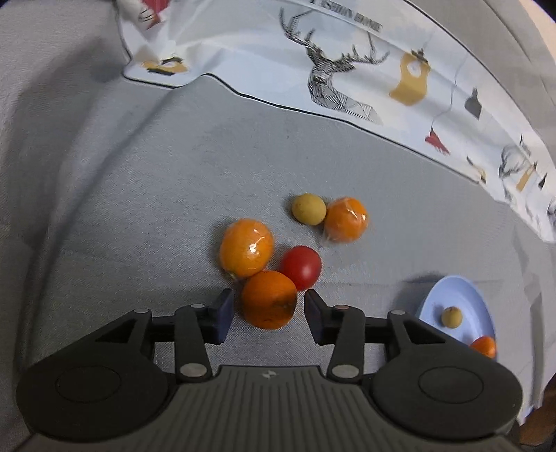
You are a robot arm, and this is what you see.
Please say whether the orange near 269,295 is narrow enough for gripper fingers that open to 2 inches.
Yep.
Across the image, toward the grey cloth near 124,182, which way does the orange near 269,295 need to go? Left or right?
left
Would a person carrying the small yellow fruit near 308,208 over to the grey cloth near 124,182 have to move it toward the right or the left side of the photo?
left
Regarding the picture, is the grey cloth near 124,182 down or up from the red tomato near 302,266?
up
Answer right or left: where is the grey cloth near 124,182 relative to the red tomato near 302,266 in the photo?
left
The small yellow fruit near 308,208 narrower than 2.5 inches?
Yep.
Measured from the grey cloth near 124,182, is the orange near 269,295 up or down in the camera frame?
down
